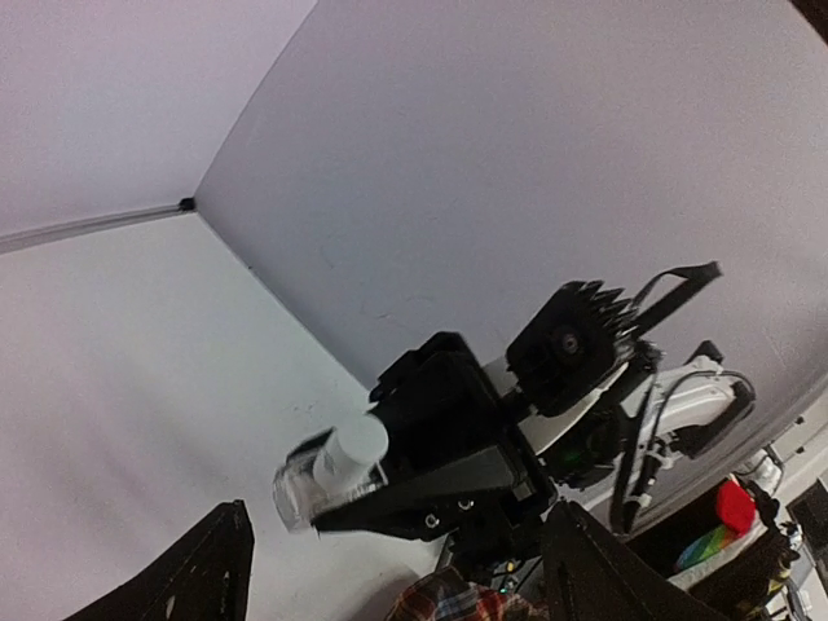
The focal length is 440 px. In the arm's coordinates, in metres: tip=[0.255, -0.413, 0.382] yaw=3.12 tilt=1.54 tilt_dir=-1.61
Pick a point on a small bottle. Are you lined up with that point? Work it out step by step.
Small bottle: at (320, 479)
Spot straight below the gripper: below the picture
Offset right in the picture ~ -0.011 m
Offset up in the picture ~ 0.027 m
Picture right, in the arm's axes = (cos(yaw), sin(yaw)) = (cos(3.12), sin(3.12)) = (-1.000, 0.022)
Picture up, in the arm's axes = (-sin(yaw), cos(yaw)) = (-0.022, -1.000)
Move = offset right * picture right + offset up * picture up = -0.011 * (-1.000, 0.022) + 0.027 * (-0.022, -1.000) = (0.010, -0.027) m
Goal = tip + move = (0.255, -0.413) + (0.010, -0.027) = (0.265, -0.440) m
Length of the move = sqrt(0.010**2 + (-0.027)**2) = 0.029 m
Lined up (within 0.02 m)? 0.029 >= 0.02, so no
